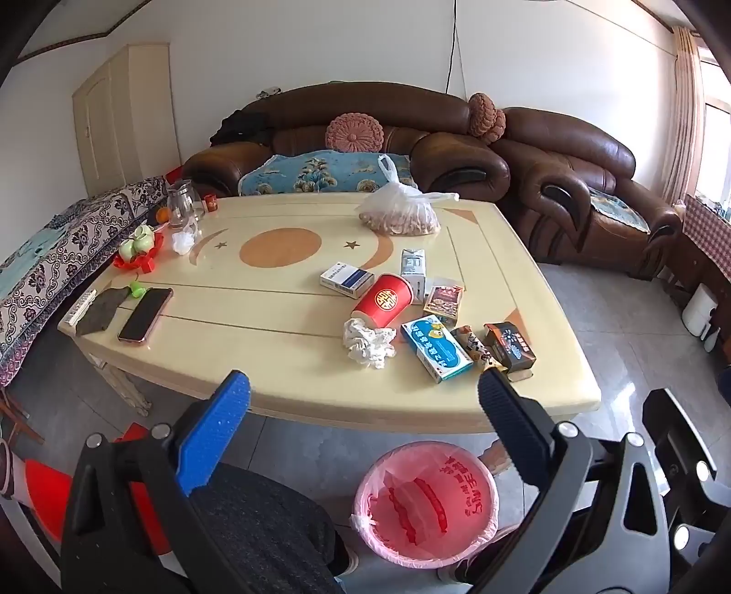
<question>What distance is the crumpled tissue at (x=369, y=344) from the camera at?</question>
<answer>37.2 cm</answer>
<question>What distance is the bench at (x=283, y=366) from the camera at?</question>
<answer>39.1 cm</answer>
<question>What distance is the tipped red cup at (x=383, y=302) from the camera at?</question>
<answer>41.3 cm</answer>
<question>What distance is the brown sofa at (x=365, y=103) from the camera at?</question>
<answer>153.2 cm</answer>
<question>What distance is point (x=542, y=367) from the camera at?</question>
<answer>37.2 cm</answer>
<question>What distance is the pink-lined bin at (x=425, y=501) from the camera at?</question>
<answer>56.3 cm</answer>
